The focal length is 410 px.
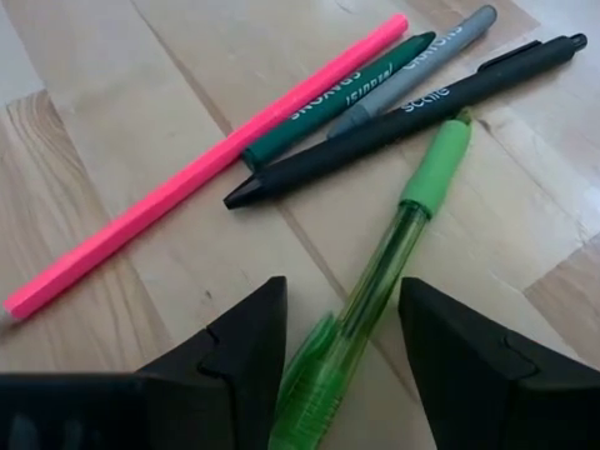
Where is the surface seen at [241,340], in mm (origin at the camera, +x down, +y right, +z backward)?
(20, -10, -71)

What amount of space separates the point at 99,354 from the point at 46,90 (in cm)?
9.8

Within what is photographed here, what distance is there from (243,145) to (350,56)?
52 mm

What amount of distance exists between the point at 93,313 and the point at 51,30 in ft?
0.381

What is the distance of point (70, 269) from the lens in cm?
11.5

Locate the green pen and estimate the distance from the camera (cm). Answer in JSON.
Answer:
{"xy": [389, 270], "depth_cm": 11.2}

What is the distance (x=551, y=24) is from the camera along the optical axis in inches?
6.15

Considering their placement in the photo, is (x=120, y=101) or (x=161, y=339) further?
(x=120, y=101)

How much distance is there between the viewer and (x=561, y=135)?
5.34 inches

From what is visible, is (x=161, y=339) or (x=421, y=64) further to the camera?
(x=421, y=64)

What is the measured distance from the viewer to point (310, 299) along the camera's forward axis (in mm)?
116

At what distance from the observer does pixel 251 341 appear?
70mm

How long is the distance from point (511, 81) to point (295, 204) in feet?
0.289

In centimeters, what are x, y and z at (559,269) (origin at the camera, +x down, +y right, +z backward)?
(1.3, 7.6, -11.6)

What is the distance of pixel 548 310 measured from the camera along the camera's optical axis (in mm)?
111

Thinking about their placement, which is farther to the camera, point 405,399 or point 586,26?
point 586,26

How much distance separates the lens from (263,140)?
0.432 feet

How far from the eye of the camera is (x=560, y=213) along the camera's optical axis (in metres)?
0.124
